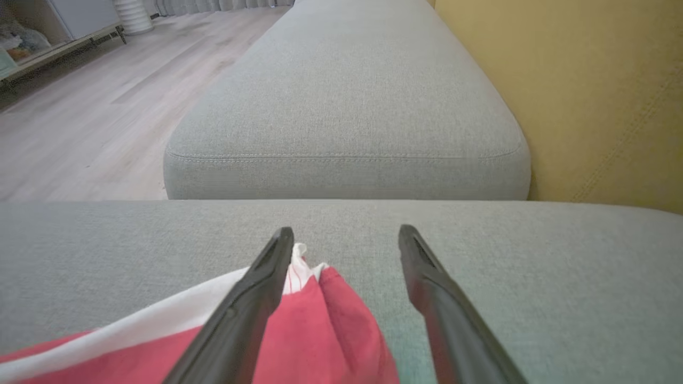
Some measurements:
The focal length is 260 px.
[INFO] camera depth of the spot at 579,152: 1.0 feet
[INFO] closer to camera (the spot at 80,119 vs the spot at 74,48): The spot at 80,119
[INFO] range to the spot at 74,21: 5.6 feet
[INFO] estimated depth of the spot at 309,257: 0.6 feet
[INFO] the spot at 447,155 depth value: 1.1 feet
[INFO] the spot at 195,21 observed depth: 8.3 feet
